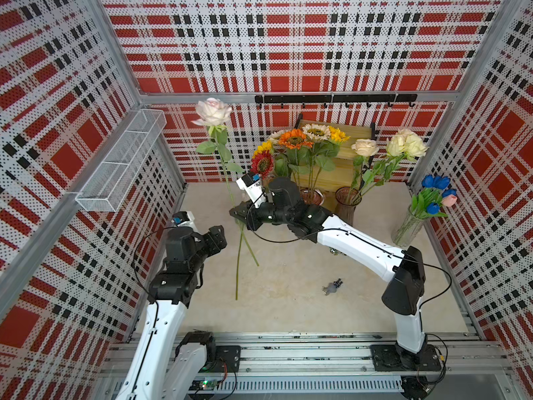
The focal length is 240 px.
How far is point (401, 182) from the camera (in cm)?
127.5
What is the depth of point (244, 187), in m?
0.637
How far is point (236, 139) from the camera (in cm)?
109.8
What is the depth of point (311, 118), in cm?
100.3
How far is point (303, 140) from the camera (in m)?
0.755
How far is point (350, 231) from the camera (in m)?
0.536
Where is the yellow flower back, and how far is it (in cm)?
(267, 145), 75.4 cm
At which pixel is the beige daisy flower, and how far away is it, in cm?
(319, 134), 74.9 cm
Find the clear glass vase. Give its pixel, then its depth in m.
(413, 226), 0.903 m
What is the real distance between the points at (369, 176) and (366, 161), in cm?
6.7
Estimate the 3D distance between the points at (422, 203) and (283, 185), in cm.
56.8
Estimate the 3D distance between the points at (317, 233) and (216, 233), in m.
0.297
